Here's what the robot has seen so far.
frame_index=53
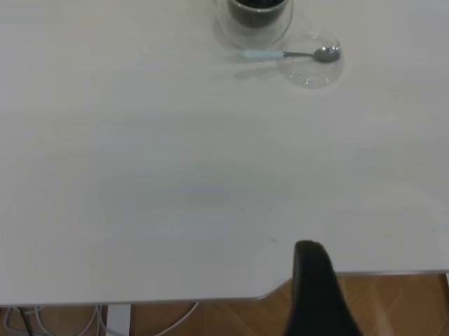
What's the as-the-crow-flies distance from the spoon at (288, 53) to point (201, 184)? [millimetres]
Around 226 millimeters, point to point.
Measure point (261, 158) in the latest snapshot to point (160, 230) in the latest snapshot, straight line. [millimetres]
147 millimeters
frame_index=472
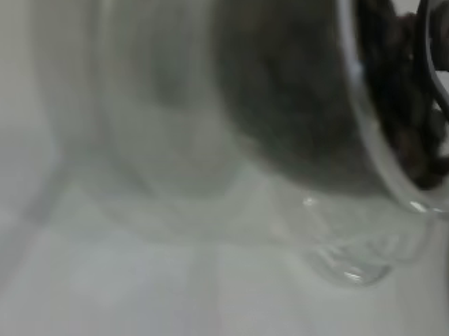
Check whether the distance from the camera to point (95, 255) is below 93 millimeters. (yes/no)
No
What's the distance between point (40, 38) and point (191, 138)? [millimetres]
I get 61 millimeters.
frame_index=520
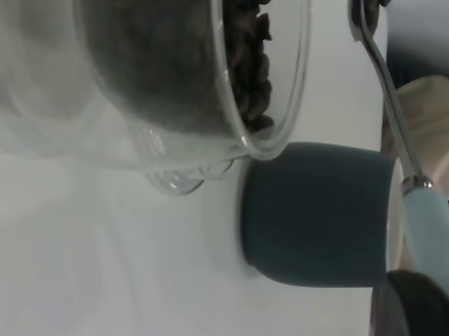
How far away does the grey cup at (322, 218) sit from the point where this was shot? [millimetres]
Around 362 millimeters.
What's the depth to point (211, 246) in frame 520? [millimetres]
365 millimeters.
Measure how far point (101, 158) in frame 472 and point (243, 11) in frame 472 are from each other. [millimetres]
Looks like 56 millimeters.
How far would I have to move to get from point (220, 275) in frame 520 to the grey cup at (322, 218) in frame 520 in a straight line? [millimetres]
70 millimeters
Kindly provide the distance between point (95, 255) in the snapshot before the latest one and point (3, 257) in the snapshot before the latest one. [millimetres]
About 30 millimeters.
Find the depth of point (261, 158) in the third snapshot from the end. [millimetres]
Around 520 millimeters.
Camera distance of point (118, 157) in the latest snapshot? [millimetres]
About 277 millimeters.
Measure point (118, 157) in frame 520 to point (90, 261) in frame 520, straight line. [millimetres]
I'd say 46 millimeters.
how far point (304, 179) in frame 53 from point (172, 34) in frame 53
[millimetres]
Roughly 269 millimeters.
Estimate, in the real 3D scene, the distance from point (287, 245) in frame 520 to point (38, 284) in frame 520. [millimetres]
approx 172 millimeters
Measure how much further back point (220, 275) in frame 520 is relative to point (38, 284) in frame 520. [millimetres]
Estimated 149 millimeters.
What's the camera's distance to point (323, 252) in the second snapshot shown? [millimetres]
319 millimeters.
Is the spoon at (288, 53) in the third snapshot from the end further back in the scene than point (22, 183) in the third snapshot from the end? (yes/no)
Yes
